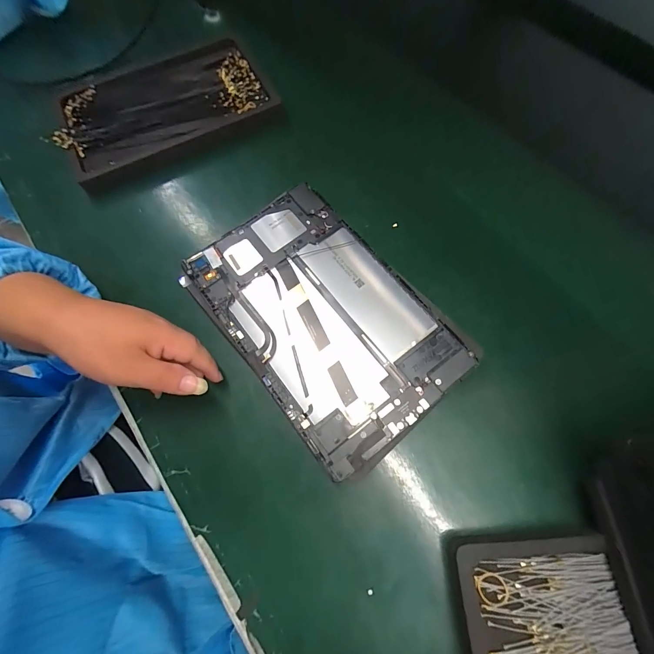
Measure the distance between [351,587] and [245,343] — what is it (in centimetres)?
20.6

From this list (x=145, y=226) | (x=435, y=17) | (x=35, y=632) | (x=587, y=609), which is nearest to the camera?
(x=35, y=632)

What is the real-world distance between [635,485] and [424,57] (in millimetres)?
868

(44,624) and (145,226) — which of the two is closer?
(44,624)

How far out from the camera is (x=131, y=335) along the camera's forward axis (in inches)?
9.45

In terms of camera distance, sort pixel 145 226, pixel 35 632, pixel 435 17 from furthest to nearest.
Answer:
pixel 435 17 → pixel 145 226 → pixel 35 632

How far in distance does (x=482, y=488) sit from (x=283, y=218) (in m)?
0.296

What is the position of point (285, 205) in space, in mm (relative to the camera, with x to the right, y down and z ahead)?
(-42, -121, 333)

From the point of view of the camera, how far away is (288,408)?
0.270 metres

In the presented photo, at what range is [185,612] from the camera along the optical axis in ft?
0.922

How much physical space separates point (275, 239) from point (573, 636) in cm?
36.9

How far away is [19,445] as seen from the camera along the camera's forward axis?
0.218 metres

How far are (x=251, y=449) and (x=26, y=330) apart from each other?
182 mm

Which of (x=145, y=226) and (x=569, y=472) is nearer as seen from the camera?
(x=569, y=472)

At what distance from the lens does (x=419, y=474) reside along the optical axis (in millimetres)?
272

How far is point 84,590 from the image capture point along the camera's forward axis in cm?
18.7

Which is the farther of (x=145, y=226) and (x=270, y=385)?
(x=145, y=226)

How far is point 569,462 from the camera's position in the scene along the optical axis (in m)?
0.260

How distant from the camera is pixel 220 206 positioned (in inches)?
17.24

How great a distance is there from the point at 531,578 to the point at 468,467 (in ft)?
0.255

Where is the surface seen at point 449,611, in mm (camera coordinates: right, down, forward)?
(89, 206, 241)

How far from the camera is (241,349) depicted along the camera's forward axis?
290 millimetres

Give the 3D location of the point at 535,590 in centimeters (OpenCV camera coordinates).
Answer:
(14.3, 18.2, 23.0)
